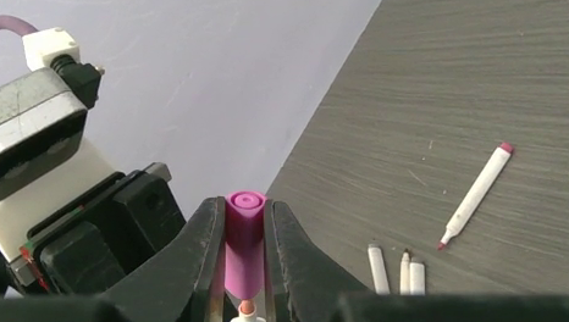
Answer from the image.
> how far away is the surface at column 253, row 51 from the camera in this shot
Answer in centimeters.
76.8
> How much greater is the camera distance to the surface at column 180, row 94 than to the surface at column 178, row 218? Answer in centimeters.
49.6
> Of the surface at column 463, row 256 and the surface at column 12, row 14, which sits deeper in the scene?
surface at column 12, row 14
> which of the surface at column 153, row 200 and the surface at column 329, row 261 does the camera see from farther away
surface at column 153, row 200
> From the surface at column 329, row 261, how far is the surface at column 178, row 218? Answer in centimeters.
14.4
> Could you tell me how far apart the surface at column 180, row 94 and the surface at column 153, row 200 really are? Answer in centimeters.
52.3
